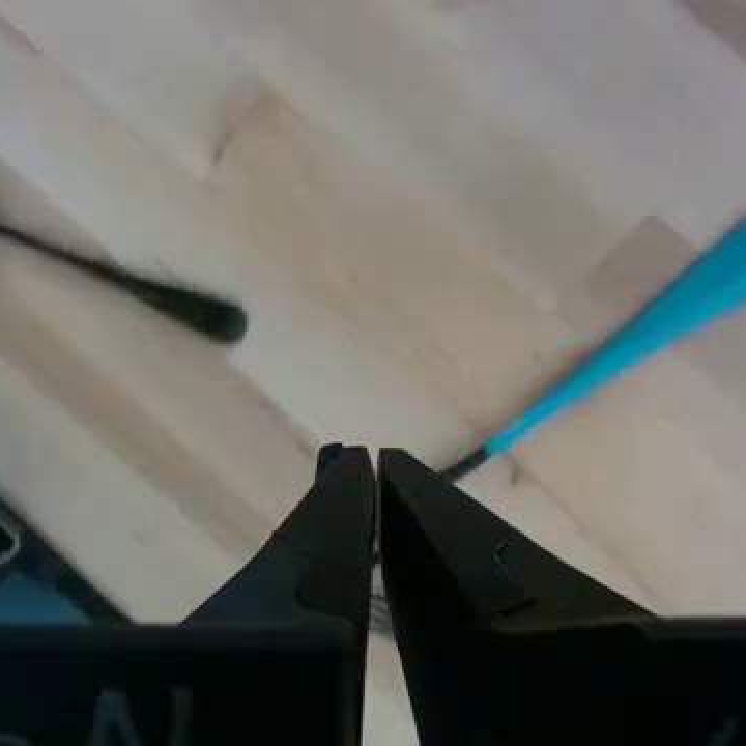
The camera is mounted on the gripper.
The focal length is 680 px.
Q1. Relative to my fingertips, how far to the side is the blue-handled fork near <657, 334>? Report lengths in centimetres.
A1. Right by 9.3cm.

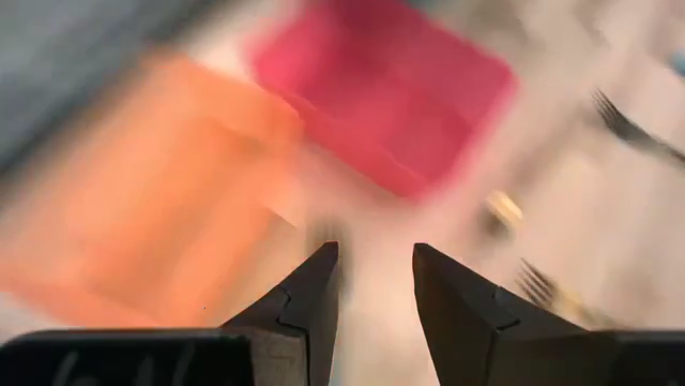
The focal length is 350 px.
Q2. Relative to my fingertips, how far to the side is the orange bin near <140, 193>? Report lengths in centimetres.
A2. Left by 17.1cm.

